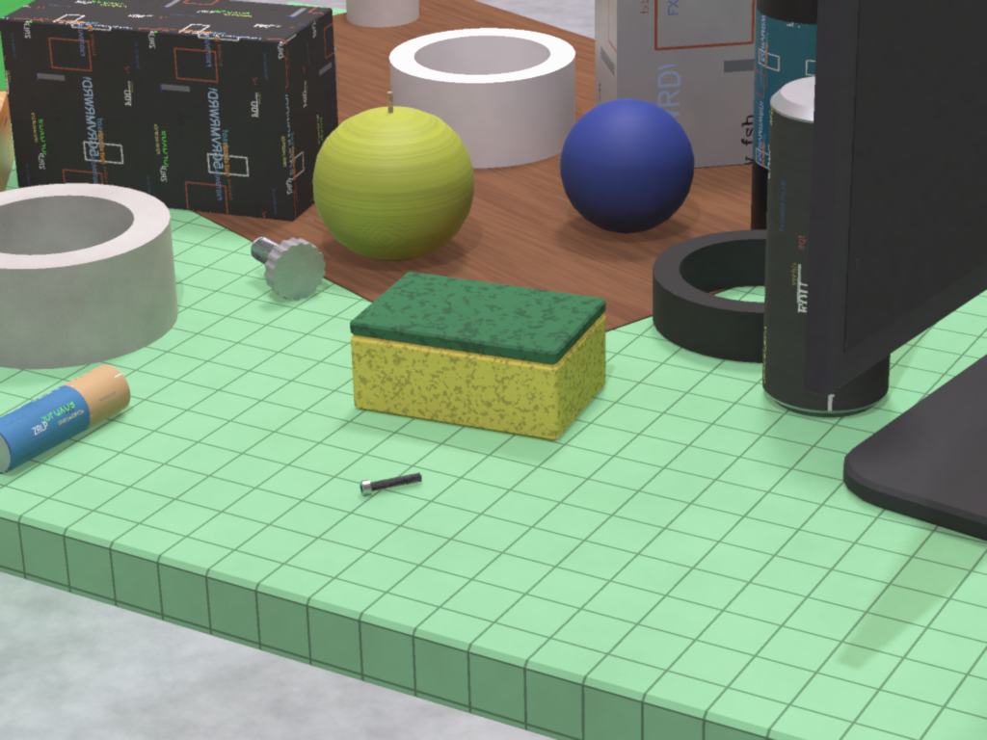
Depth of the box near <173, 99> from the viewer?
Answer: 117.3 cm
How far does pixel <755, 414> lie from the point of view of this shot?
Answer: 96.3 cm
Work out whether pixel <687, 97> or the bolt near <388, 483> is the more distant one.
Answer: Pixel <687, 97>
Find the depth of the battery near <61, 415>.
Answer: 94.1 cm
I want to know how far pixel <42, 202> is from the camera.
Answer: 108.5 cm
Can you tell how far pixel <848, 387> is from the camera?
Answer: 94.9 cm
